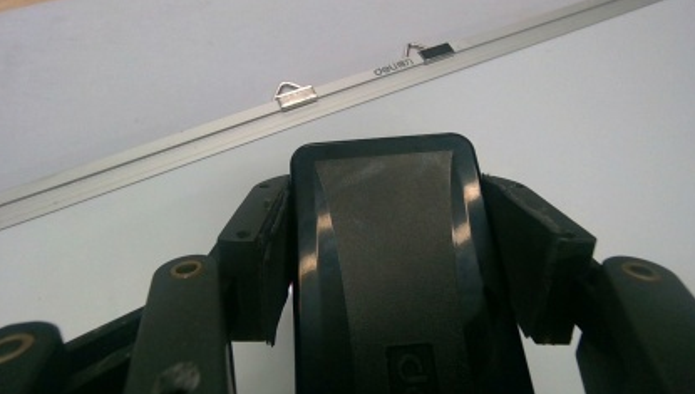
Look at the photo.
**From this vantage point, how far off is the black whiteboard eraser at x=387, y=248? (Unit: m) Just the number.**
0.083

**Estimate the distance from the camera to the spot at pixel x=411, y=275. (Unit: m) Just the number.**
0.080

**Looking at this photo, is the spot at pixel x=359, y=42 or the spot at pixel x=451, y=141 farther from where the picture was taken?**
spot at pixel x=359, y=42

**Which object has the greater depth, the spot at pixel x=87, y=289 or the spot at pixel x=432, y=238?**
spot at pixel x=87, y=289

**Kindly provide the distance between the black whiteboard eraser at x=387, y=248 and the spot at pixel x=362, y=282. (Unit: m) Just the number.**
0.010

**what is distance between the spot at pixel x=432, y=238 and the spot at pixel x=87, y=289
(Unit: m) Just the number.**
0.136

**What is the distance between the spot at pixel x=451, y=141 and the spot at pixel x=498, y=300, measured point to point? (Unit: m) Just the number.**
0.042

**Quick check: how far is the spot at pixel x=359, y=42 from the spot at pixel x=411, y=275? (Unit: m) Just the number.**
0.170

